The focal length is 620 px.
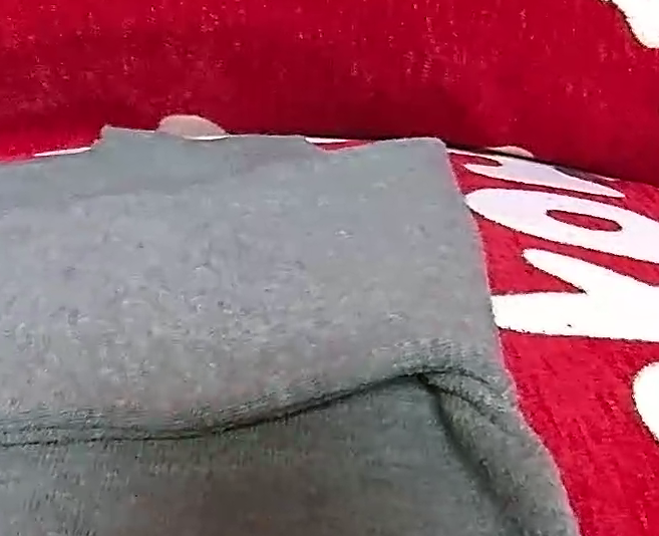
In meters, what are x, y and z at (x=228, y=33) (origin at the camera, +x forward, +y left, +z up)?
(0.294, 0.043, 0.119)

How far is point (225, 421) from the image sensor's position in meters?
0.143

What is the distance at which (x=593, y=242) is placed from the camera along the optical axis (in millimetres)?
273

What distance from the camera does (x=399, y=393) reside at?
0.159 m

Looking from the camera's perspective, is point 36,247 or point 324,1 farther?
point 324,1

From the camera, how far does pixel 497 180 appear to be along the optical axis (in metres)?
0.325

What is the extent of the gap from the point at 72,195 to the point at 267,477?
0.177m

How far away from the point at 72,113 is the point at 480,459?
28.9 cm

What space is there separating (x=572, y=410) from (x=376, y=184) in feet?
0.373

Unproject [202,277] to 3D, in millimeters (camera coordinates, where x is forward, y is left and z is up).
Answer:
(193, 40, -3)

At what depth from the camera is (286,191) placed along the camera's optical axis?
0.787 ft

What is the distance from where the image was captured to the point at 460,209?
237mm

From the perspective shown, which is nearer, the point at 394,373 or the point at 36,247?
the point at 394,373

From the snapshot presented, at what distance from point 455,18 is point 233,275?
19.2 cm

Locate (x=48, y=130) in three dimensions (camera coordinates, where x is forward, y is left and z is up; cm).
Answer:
(33.1, 15.7, 8.6)

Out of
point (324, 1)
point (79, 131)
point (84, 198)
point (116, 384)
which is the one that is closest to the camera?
point (116, 384)

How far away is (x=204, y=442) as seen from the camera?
0.463 ft

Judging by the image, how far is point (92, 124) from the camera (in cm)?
33.1

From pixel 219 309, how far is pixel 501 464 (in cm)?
9.1

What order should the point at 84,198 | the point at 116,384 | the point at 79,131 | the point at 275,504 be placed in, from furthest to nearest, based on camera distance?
the point at 79,131 → the point at 84,198 → the point at 116,384 → the point at 275,504

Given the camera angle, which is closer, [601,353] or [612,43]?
[601,353]

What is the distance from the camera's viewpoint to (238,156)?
0.928 ft

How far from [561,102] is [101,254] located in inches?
10.16
